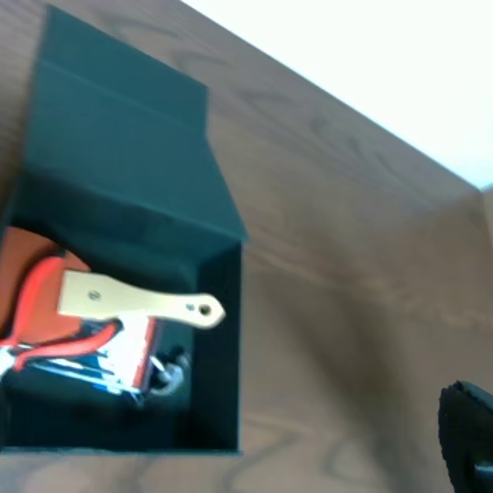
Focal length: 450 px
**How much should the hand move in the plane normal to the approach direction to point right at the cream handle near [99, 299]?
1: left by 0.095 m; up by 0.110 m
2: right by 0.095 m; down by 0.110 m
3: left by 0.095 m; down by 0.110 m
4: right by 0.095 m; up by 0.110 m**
3

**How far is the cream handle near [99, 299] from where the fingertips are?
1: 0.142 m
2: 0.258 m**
2

